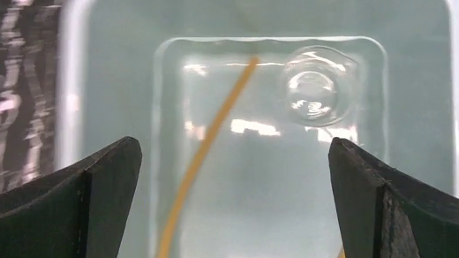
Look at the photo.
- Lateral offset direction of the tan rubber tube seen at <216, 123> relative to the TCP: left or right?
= left
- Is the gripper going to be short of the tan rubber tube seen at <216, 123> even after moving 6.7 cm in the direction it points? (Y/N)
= Y
